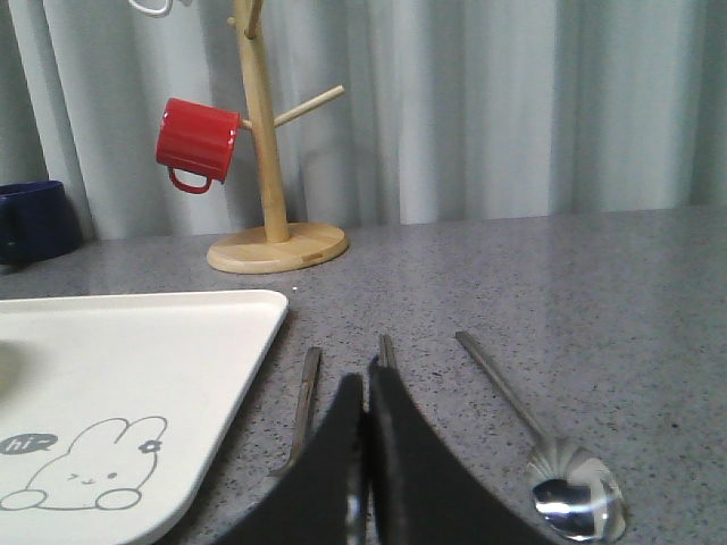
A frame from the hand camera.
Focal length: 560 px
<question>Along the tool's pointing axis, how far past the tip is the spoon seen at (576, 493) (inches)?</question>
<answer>That'd be 3.5 in.</answer>
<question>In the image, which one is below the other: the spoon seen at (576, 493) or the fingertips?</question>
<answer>In the image, the spoon seen at (576, 493) is below the fingertips.</answer>
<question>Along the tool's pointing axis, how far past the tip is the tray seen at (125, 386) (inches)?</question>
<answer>That'd be 8.0 in.</answer>
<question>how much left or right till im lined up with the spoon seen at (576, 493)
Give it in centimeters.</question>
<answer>8.7 cm right, more or less.</answer>
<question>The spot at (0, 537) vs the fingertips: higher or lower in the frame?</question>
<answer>In the frame, the spot at (0, 537) appears lower than the fingertips.</answer>
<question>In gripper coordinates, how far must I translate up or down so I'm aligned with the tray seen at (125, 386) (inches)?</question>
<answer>Move 5.0 in down.</answer>
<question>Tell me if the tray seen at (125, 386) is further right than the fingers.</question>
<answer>Nope.</answer>
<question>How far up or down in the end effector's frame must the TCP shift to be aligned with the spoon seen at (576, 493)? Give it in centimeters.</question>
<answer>You'd move 10.3 cm down.</answer>
